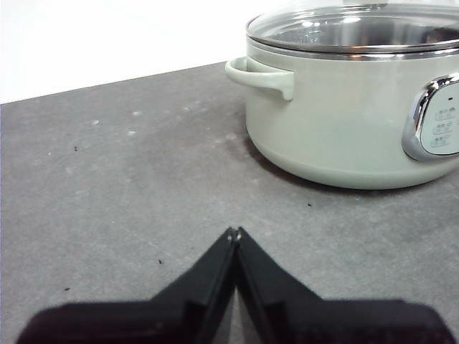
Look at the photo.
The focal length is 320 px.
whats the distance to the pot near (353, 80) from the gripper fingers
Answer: 0.177 meters
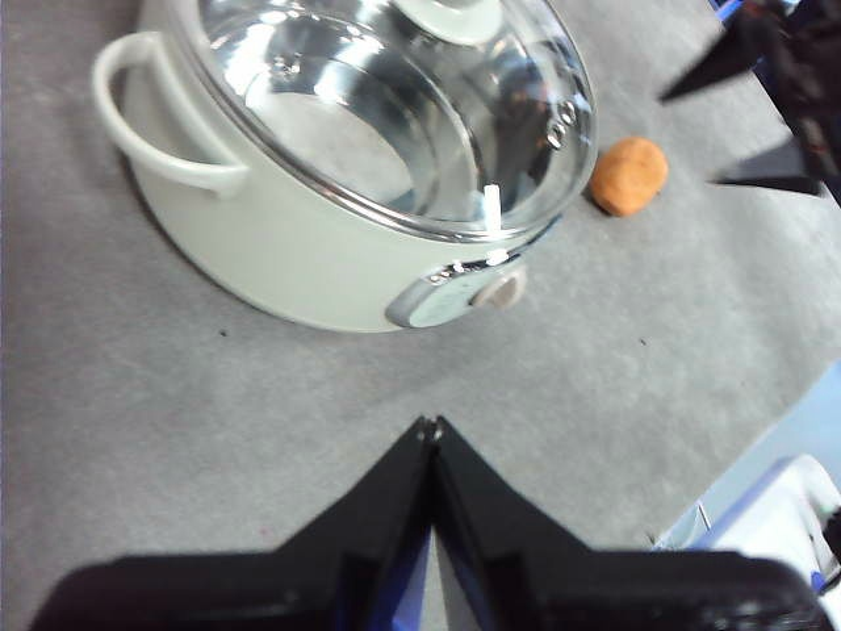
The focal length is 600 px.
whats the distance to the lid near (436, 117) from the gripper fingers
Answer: 0.332 meters
